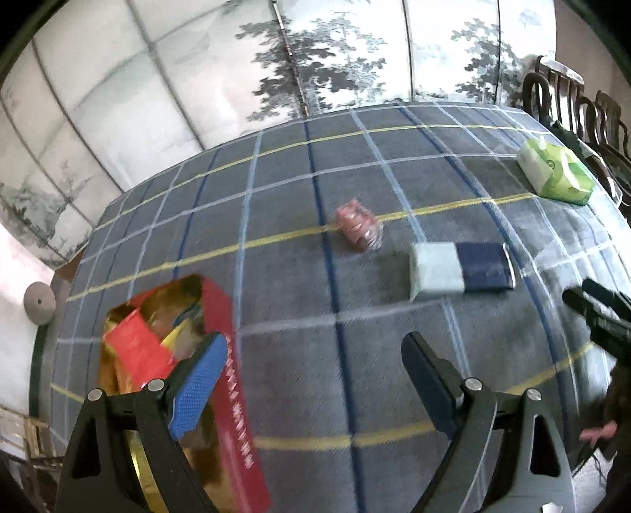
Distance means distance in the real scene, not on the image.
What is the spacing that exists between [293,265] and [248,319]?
7.2 centimetres

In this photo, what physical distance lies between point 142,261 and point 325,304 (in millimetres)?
315

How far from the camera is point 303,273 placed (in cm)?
24.6

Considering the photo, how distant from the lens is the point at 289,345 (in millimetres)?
208

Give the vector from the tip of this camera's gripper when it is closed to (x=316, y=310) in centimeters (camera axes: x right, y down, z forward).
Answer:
(0.2, 0.4, 9.1)

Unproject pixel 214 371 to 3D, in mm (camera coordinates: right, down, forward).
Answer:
(-43, 44, 91)

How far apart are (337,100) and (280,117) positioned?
237mm

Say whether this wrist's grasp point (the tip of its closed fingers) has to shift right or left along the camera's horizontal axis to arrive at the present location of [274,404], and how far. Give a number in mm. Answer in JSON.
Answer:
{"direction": "left", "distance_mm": 34}

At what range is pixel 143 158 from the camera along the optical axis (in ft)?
2.752

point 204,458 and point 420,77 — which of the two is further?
point 420,77

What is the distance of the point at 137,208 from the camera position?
1.426 ft

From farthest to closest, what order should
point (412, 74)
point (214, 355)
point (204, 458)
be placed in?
point (412, 74)
point (204, 458)
point (214, 355)

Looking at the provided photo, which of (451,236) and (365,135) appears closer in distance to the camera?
(451,236)

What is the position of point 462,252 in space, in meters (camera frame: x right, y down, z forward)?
(0.141, -0.014, 0.200)

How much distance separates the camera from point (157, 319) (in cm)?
23.8

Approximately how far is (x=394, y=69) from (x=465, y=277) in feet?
3.231

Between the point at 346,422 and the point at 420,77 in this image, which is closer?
the point at 346,422

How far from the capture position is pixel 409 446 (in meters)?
0.139

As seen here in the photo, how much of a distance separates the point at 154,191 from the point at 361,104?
84.2 cm

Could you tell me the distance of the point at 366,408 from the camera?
0.542ft

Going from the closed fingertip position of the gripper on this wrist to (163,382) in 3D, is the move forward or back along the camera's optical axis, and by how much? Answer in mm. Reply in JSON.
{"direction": "back", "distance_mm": 64}

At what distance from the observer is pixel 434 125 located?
1.178ft

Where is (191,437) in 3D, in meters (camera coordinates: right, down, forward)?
(-0.116, 0.160, 0.165)

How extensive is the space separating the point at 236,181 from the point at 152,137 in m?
0.833

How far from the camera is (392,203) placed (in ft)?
0.893

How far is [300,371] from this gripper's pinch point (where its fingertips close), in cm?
8.3

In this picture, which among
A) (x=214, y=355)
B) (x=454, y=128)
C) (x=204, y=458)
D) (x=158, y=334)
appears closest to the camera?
(x=214, y=355)
